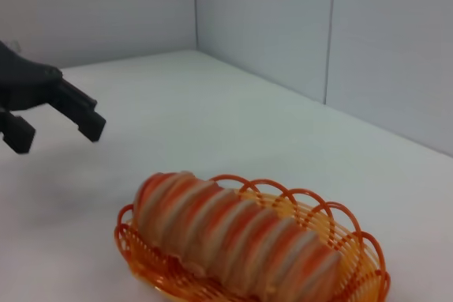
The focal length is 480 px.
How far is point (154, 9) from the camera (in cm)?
93.1
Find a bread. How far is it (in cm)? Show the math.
Position in the image: (233, 240)
Edges: (136, 197), (333, 288)
Size in pixels = sqrt((333 - 136)^2 + (288 - 197)^2) = 217 px
True size ≈ 15.0 cm
Distance = focal length * true size / size in pixels = 480 * 15.0 / 217 = 33.2 cm
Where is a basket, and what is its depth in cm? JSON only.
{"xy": [364, 278], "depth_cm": 30.2}
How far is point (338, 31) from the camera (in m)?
0.626
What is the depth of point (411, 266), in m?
0.357
